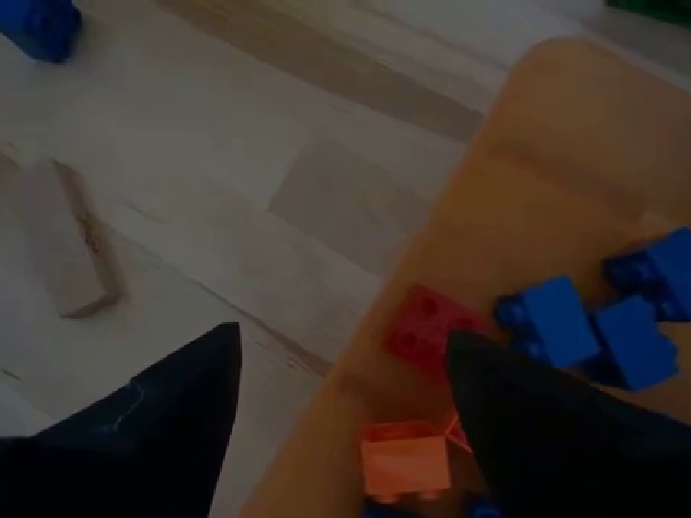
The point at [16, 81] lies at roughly 23.3 centimetres from the camera.
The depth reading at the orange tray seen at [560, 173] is 22.7 centimetres.
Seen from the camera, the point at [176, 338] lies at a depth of 21.6 centimetres.
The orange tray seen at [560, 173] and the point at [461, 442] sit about 13.1 centimetres from each other.
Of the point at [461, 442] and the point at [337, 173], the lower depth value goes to the point at [461, 442].
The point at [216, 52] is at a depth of 23.6 centimetres.
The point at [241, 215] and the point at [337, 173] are 5.1 centimetres apart.
